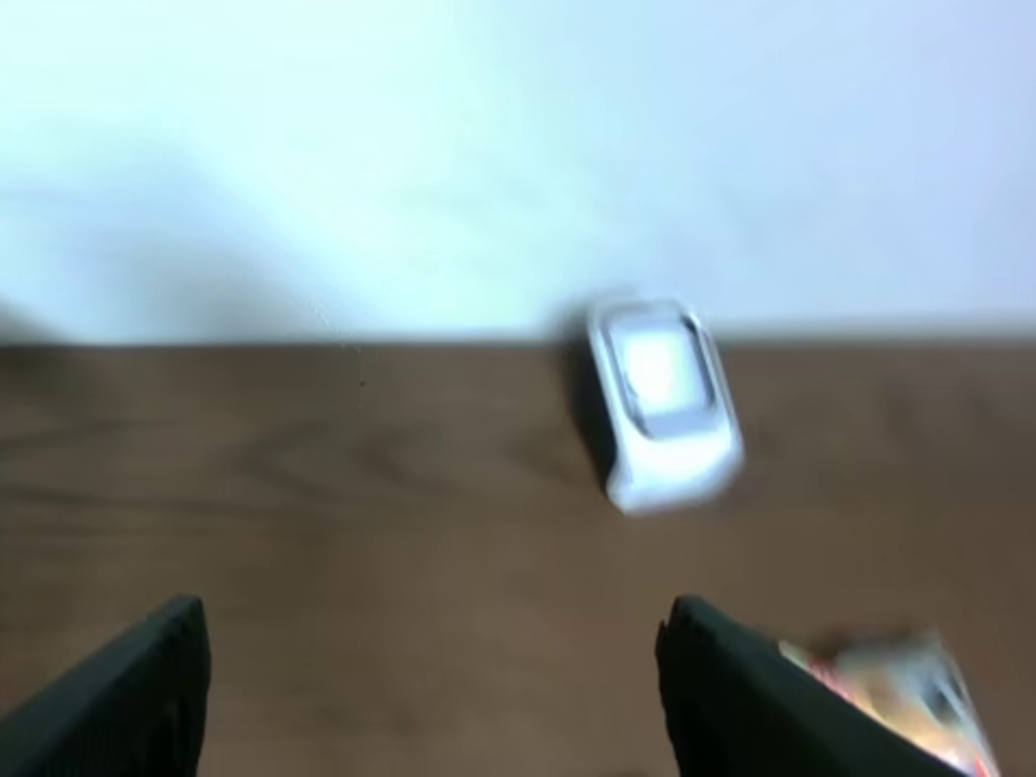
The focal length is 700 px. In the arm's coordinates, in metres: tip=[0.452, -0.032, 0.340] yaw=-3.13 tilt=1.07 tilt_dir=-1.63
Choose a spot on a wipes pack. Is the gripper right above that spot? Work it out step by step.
Wipes pack: pixel (888, 685)
Where the gripper would land: below the picture
Offset right in the picture ≈ 0.311 m
Offset up in the picture ≈ 0.066 m
Picture right, in the arm's axes = (cos(yaw), sin(yaw)) = (cos(-3.13), sin(-3.13)) = (-1.000, -0.012)
Picture up, in the arm's axes = (-sin(yaw), cos(yaw)) = (0.012, -1.000)
Move = offset right × picture right + offset up × picture up = 0.311 × (-1.000, -0.012) + 0.066 × (0.012, -1.000) = (-0.310, -0.070) m
New position = tip + move = (0.452, -0.032) + (-0.310, -0.070) = (0.142, -0.102) m
Distance to move = √((-0.310)² + (-0.070)²) = 0.318 m
Lined up (within 0.02 m)? 0.318 ≥ 0.02, so no
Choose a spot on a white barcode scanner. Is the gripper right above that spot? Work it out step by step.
White barcode scanner: pixel (665, 402)
Where the gripper would land: below the picture
Offset right in the picture ≈ 0.198 m
Offset up in the picture ≈ 0.237 m
Picture right, in the arm's axes = (cos(yaw), sin(yaw)) = (cos(-3.13), sin(-3.13)) = (-1.000, -0.012)
Picture up, in the arm's axes = (-sin(yaw), cos(yaw)) = (0.012, -1.000)
Move = offset right × picture right + offset up × picture up = 0.198 × (-1.000, -0.012) + 0.237 × (0.012, -1.000) = (-0.195, -0.239) m
New position = tip + move = (0.452, -0.032) + (-0.195, -0.239) = (0.257, -0.271) m
Distance to move = √((-0.195)² + (-0.239)²) = 0.308 m
Lined up (within 0.02 m)? 0.308 ≥ 0.02, so no
